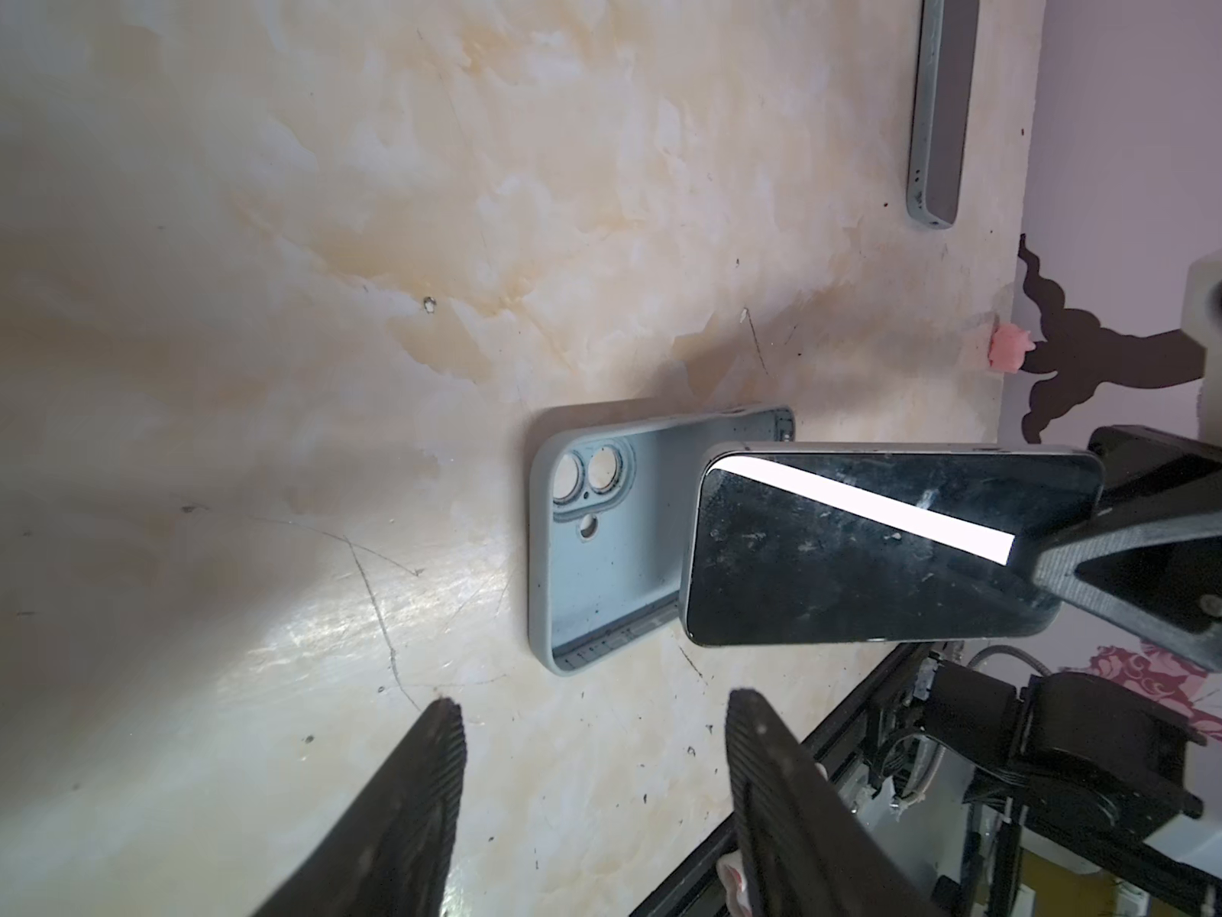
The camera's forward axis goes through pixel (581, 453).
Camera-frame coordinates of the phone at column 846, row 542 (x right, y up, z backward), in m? (0.086, -0.034, -0.174)
